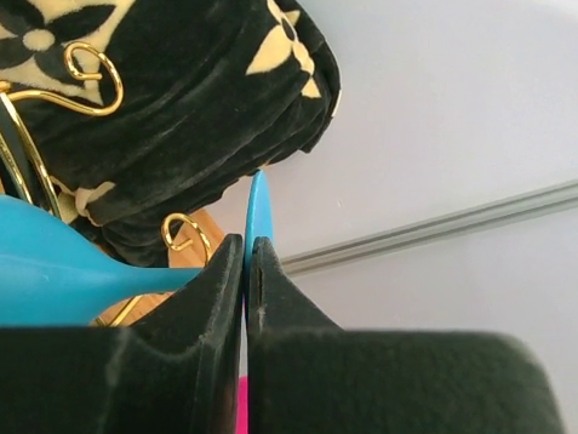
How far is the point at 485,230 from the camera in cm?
80.1

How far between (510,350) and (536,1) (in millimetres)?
688

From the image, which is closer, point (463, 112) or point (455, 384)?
point (455, 384)

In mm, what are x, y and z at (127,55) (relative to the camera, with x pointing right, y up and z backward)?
(-142, 143, -402)

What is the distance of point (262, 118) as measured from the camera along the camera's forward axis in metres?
0.504

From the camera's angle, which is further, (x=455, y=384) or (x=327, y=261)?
(x=327, y=261)

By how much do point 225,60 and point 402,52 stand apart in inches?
12.06

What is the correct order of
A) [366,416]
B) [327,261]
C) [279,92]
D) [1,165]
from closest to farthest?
[366,416] < [1,165] < [279,92] < [327,261]

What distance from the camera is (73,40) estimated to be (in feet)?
1.260

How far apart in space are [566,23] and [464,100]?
0.154 metres

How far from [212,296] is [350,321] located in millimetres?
730

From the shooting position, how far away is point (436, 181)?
2.595 ft

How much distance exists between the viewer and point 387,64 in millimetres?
662

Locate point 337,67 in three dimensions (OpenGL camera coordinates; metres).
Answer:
(0.066, 0.204, -0.635)

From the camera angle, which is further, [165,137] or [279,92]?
[279,92]

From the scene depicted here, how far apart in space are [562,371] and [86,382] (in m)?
0.690

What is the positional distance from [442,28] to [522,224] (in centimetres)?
35.0

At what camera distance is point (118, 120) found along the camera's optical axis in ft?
1.421

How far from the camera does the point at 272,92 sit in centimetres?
50.3

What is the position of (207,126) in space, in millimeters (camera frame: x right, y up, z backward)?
(-82, 91, -467)

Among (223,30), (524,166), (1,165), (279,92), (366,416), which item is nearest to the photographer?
(366,416)

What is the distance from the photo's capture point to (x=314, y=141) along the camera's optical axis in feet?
2.174

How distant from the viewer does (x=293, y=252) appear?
936 millimetres
